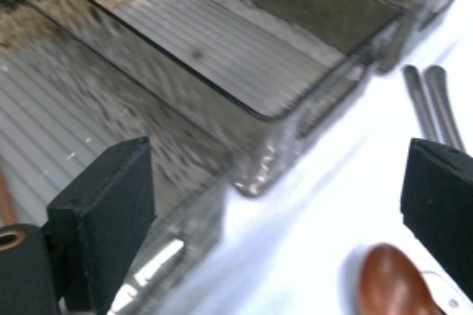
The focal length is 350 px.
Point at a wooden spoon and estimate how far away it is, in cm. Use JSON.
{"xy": [396, 302], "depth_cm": 17.8}
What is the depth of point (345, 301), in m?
0.190
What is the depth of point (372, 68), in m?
0.262
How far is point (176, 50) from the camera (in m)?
0.308
